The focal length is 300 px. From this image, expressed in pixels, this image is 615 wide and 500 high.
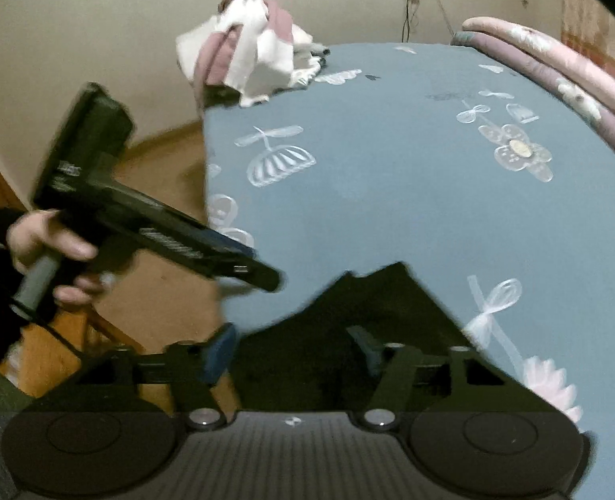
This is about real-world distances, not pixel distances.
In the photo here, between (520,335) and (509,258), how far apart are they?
9.9 centimetres

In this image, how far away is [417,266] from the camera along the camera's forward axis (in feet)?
1.006

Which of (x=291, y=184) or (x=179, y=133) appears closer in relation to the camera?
(x=291, y=184)

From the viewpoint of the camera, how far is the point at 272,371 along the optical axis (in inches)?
9.63

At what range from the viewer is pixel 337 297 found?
0.285 m

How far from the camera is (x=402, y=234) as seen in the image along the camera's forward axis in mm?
335

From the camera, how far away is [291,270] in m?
0.320

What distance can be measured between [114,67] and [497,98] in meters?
1.588

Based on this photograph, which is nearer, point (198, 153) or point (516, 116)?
point (516, 116)

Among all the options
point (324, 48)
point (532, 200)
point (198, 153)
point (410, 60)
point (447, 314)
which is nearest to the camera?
point (447, 314)

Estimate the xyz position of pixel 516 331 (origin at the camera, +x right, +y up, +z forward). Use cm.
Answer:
(22.2, -8.2, 24.7)

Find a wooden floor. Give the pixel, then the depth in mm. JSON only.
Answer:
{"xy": [159, 155], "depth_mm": 1344}

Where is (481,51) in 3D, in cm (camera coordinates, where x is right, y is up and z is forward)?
(74.6, 84.7, 88.6)

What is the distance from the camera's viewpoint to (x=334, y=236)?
34.3 cm

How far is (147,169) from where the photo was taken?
1.294m

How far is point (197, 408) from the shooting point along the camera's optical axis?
0.194ft

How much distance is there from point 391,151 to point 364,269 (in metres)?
0.224

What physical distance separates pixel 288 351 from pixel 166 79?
1502 mm
